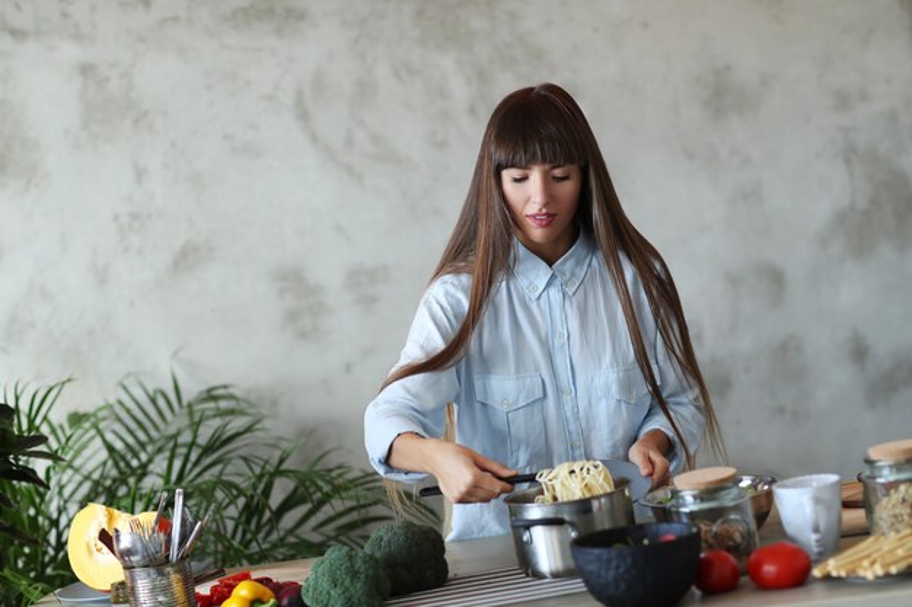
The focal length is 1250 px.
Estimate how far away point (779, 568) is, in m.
1.966
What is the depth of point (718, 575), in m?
1.987
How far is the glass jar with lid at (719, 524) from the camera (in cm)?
214.8
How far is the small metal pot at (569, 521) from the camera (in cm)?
222.3
